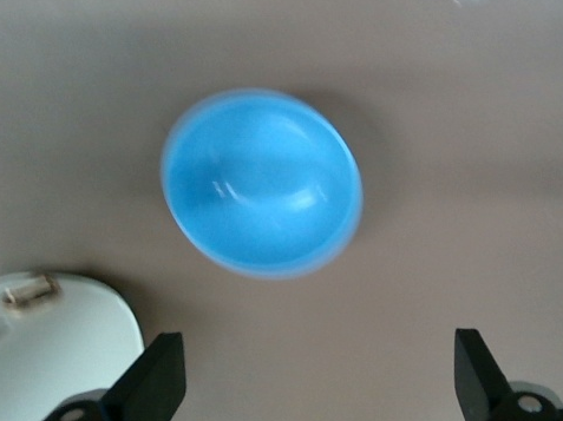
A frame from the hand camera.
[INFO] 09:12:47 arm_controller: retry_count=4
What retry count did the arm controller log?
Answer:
4
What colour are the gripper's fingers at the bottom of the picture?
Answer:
The gripper's fingers are black.
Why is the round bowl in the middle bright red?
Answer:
It isn't red; it's blue.
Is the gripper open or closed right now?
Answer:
It's open.
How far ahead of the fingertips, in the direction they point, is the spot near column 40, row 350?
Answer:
15 cm.
